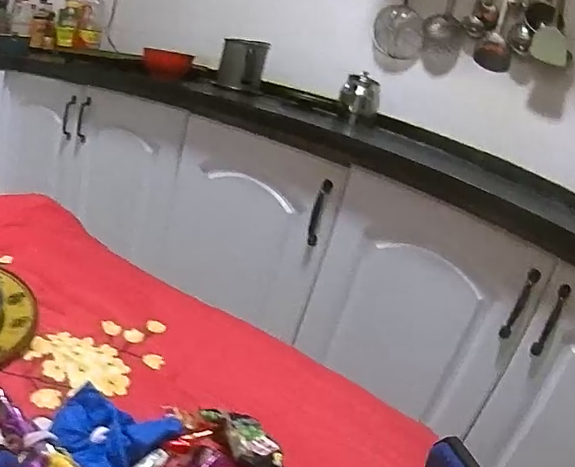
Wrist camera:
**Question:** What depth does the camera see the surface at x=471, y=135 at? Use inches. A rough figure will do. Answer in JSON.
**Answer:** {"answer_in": 51}

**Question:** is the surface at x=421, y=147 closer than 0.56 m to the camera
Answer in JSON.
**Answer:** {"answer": false}

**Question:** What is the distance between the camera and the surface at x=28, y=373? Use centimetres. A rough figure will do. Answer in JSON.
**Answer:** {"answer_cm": 32}

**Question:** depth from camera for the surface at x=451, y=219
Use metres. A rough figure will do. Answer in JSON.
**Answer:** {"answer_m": 0.80}

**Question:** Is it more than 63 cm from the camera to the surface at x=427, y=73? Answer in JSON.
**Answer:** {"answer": true}

